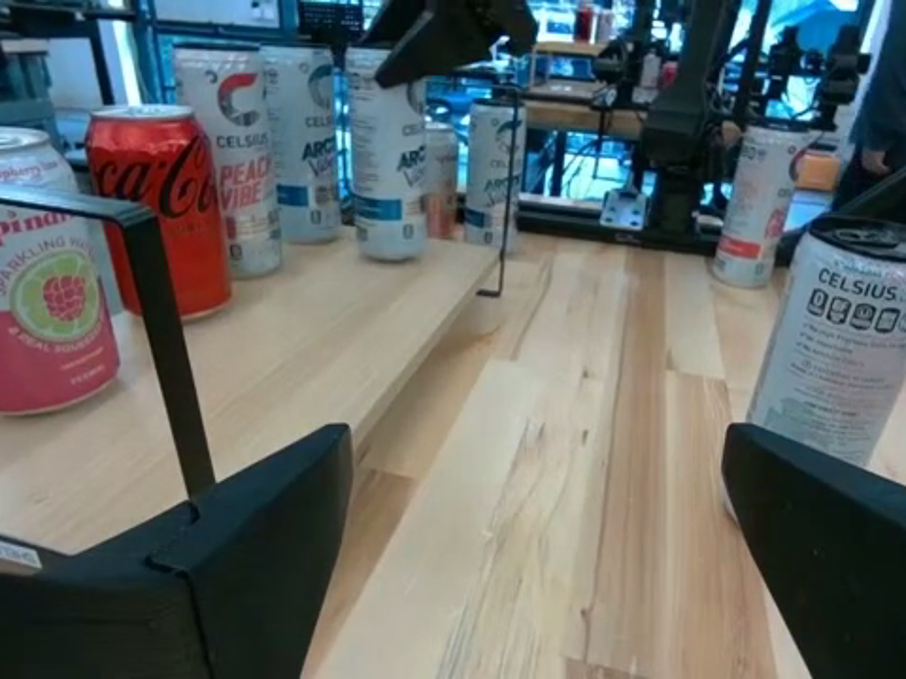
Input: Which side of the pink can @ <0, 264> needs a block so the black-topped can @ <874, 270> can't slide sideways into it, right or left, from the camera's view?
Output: right
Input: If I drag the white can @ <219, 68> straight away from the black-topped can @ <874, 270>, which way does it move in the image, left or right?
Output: left
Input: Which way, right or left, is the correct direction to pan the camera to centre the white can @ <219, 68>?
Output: left
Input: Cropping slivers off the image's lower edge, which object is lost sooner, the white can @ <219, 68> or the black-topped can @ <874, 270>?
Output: the black-topped can
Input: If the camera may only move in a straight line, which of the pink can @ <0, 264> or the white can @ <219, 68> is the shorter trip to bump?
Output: the pink can
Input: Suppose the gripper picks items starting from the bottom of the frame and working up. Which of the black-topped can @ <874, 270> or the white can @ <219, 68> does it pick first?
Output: the black-topped can
